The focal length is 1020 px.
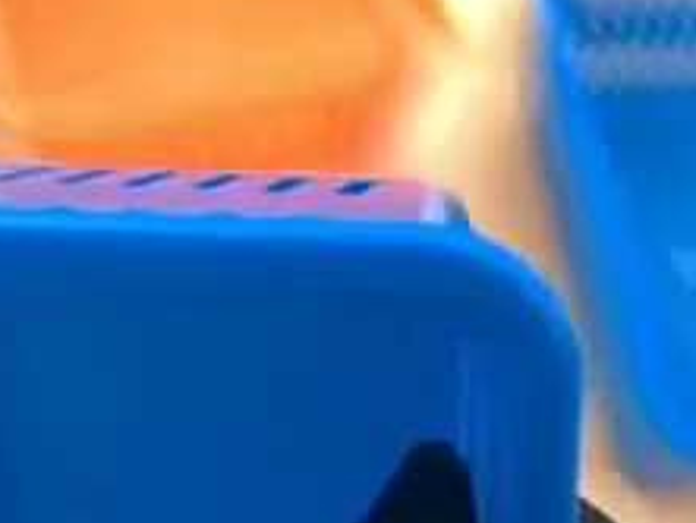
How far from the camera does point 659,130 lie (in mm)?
324

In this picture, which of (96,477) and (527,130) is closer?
(96,477)

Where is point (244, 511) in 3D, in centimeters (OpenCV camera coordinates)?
(-1.5, 3.6, 14.5)

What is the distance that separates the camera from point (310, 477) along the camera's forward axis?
14.1 cm

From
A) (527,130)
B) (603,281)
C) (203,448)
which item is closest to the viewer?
(203,448)

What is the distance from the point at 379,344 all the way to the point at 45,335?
4.7 cm

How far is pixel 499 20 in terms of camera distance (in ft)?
1.151

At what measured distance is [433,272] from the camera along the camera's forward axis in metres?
0.060

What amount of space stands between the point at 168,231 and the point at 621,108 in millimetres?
288

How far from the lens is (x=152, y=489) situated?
0.480 feet

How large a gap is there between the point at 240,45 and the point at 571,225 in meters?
0.122

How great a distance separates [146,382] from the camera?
0.466ft

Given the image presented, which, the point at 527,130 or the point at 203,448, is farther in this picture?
the point at 527,130

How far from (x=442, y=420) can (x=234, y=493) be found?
0.032m

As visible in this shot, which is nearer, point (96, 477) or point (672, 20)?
point (96, 477)

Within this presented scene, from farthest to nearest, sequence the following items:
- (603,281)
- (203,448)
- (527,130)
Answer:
(527,130), (603,281), (203,448)

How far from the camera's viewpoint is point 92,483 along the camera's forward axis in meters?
0.148

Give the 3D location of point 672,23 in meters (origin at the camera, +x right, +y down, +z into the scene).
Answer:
(0.102, -0.074, 0.323)

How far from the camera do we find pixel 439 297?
6.1 cm

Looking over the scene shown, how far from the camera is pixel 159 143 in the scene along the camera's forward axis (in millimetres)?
253

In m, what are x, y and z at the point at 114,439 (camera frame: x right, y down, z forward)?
(-0.033, 0.026, 0.145)

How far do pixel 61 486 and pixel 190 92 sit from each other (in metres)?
0.124

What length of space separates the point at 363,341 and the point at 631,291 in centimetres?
12.7
